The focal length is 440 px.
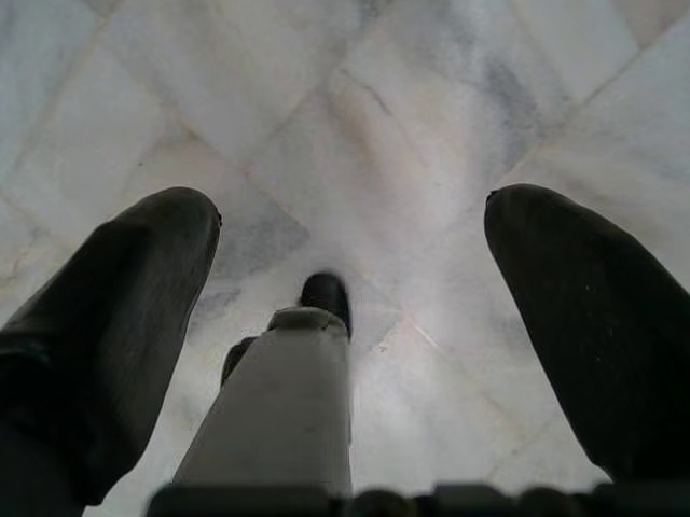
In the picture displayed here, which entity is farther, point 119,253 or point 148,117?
point 148,117

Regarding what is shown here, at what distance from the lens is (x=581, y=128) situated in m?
0.649

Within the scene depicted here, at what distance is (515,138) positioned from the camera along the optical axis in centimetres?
64.5

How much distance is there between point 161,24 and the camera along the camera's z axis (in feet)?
2.028

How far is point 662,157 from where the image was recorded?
65.8 centimetres

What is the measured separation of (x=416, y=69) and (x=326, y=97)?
0.450 ft

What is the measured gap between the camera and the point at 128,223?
0.240ft

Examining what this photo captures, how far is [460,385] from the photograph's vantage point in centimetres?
66.9

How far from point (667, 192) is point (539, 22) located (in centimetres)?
32.2

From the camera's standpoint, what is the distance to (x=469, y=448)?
0.678m

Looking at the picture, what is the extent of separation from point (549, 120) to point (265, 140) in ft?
1.373

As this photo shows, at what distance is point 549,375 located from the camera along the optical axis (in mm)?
82

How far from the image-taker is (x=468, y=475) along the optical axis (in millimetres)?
675

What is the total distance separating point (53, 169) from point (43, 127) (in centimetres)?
6.0

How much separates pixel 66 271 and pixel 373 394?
2.107ft

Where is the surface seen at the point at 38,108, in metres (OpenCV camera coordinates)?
(-0.435, -0.204, 0.620)

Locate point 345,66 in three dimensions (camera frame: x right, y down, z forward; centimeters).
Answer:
(0.1, -26.7, 62.7)

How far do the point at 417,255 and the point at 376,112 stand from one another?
0.218m

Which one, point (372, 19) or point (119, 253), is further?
point (372, 19)

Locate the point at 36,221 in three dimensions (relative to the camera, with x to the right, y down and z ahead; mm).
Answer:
(-446, -44, 630)

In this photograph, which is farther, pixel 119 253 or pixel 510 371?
pixel 510 371
